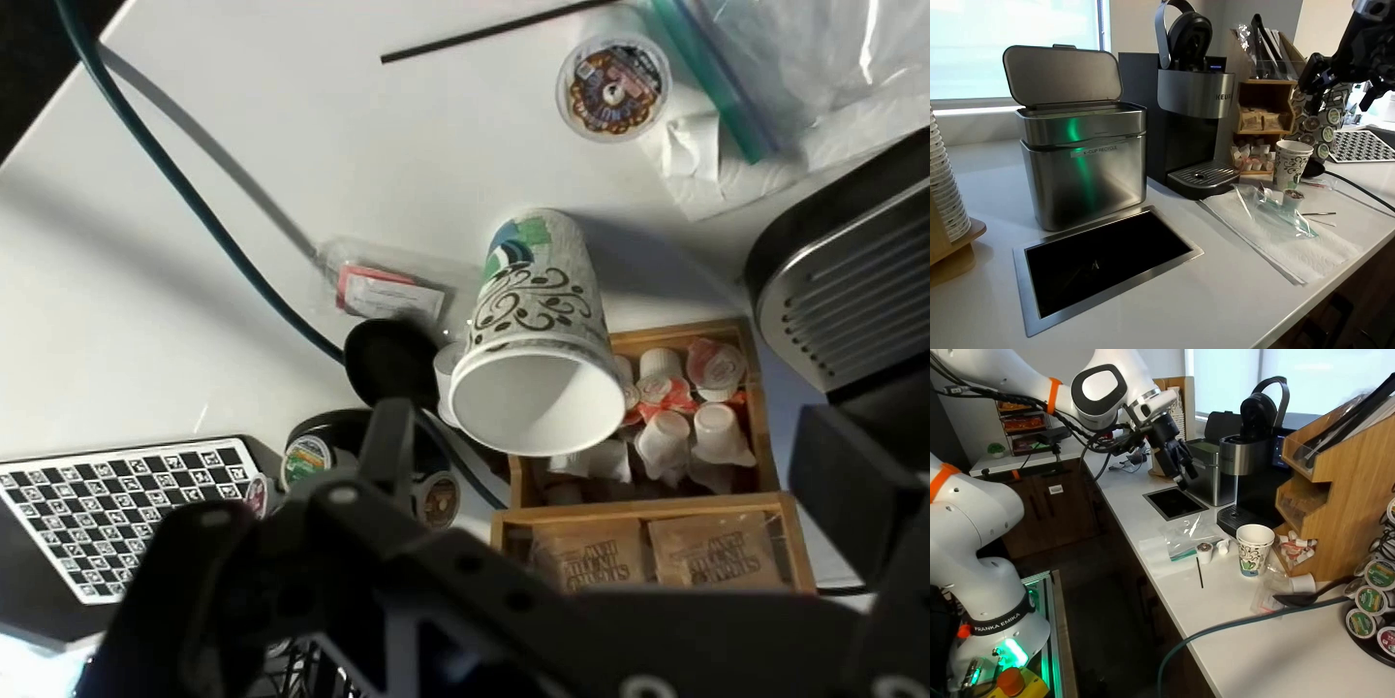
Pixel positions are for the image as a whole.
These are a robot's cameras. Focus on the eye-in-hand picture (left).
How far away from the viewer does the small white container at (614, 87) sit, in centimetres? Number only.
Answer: 30.6
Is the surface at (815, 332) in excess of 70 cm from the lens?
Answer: no
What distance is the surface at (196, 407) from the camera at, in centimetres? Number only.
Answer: 60.1
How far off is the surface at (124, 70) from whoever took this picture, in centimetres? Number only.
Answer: 37.3
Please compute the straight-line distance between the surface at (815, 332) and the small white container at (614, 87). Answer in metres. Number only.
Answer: 0.208
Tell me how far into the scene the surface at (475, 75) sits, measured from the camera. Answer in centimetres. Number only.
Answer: 35.6
